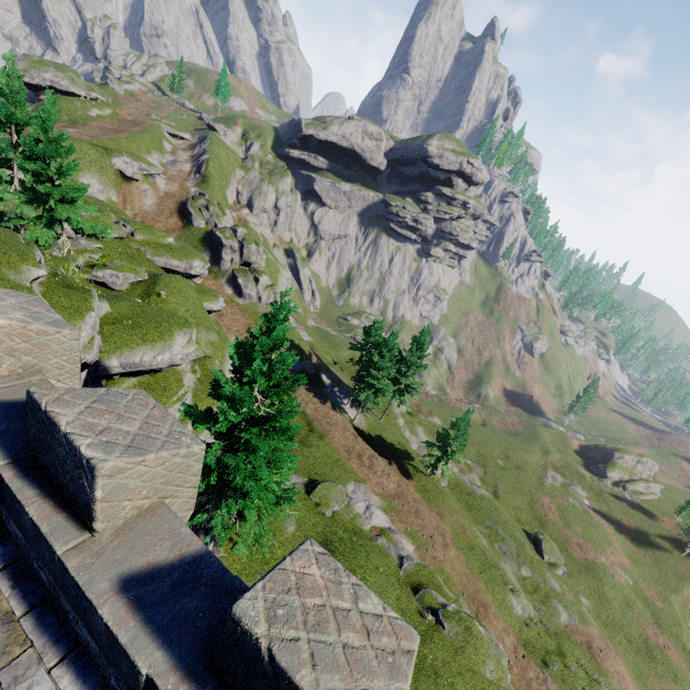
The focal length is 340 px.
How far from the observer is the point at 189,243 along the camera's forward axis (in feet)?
161

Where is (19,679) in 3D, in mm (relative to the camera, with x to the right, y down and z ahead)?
(-2972, 3061, 3154)

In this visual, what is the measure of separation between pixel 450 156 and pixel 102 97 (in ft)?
223

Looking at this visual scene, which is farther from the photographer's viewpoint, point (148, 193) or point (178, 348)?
point (148, 193)

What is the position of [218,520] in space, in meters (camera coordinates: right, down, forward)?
(-5.24, 7.24, 14.27)

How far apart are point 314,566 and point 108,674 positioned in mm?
2120

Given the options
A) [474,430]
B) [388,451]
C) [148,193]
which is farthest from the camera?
[474,430]

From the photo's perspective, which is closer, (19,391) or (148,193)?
(19,391)

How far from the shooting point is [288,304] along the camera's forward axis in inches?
480

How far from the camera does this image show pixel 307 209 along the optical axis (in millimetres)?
79312

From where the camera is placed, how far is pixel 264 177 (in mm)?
71062

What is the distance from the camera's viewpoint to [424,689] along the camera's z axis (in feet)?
58.0

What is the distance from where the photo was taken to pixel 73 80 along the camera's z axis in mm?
60969

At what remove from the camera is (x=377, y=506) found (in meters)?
32.2

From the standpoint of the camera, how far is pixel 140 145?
179ft

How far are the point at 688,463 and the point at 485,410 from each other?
165ft

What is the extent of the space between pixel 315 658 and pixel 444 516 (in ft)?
127

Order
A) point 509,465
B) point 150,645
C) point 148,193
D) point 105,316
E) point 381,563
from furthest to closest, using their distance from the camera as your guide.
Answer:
point 509,465 > point 148,193 > point 381,563 > point 105,316 > point 150,645

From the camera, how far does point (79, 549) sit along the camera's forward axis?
327cm

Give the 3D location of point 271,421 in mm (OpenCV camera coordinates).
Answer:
(-2895, 2979, 13523)

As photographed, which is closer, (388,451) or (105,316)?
(105,316)

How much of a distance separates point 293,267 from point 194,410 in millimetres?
61158

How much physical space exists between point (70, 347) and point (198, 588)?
414 centimetres
